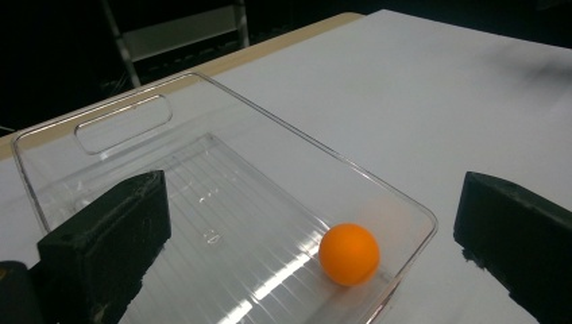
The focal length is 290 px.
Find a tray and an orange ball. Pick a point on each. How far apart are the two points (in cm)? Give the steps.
Tray: pixel (263, 188), depth: about 28.2 cm
Orange ball: pixel (350, 255), depth: about 18.8 cm
Difference across the image: about 7.2 cm
Depth difference = 28.2 - 18.8 = 9.4 cm
Total distance = sqrt(difference across the image^2 + depth difference^2) = sqrt(7.2^2 + 9.4^2) = 11.8 cm
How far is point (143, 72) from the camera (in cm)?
208.1
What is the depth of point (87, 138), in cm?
35.8
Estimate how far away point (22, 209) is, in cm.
27.6
